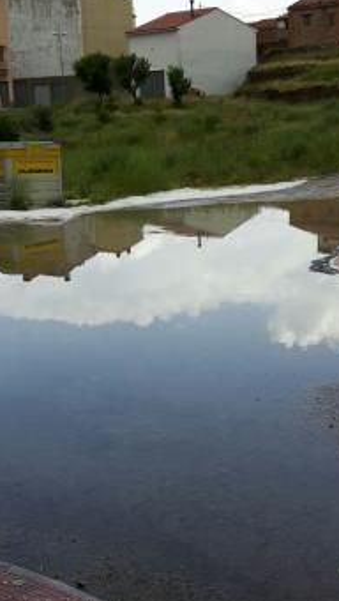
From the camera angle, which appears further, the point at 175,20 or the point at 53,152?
the point at 175,20

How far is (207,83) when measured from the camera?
226ft

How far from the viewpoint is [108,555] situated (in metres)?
5.67

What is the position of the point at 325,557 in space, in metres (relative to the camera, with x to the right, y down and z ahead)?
(0.84, 1.38, 5.47)

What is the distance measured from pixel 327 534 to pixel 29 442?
273cm

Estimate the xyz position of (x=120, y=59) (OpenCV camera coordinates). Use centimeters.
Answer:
(-285, -1416, 6062)

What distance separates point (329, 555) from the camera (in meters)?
5.49

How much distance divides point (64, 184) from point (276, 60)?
48.5 metres

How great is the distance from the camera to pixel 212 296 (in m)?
12.7

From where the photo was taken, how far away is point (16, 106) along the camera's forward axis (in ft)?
232

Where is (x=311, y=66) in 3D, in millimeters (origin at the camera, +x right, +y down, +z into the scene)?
(8899, -14638, 64480)

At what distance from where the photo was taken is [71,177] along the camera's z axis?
26291 mm

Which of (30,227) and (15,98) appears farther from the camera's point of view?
(15,98)

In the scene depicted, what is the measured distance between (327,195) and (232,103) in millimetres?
34591

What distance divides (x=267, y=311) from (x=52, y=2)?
6632cm

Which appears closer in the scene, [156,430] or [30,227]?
[156,430]

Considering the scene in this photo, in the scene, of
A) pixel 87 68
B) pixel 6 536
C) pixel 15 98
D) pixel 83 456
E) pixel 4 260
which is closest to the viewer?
pixel 6 536

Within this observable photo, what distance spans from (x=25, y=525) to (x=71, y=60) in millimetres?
70523

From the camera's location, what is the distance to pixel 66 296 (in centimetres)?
1320

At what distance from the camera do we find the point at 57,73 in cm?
7342

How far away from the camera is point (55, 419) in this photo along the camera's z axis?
26.7ft

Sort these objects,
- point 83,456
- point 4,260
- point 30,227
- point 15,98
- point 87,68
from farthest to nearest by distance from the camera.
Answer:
1. point 15,98
2. point 87,68
3. point 30,227
4. point 4,260
5. point 83,456

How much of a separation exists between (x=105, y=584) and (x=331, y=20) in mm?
72792
